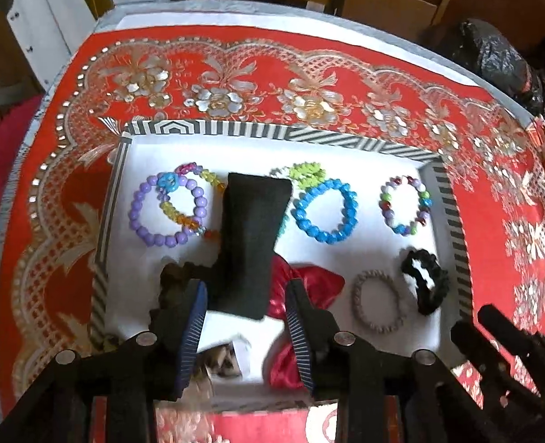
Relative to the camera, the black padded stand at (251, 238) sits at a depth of 18.8 cm.
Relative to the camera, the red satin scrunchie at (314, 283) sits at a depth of 21.2 cm.
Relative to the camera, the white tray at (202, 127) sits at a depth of 22.6 cm.
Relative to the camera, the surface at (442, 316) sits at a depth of 24.0 cm.
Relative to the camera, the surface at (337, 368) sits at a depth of 7.3 cm.
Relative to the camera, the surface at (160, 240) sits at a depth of 21.2 cm.
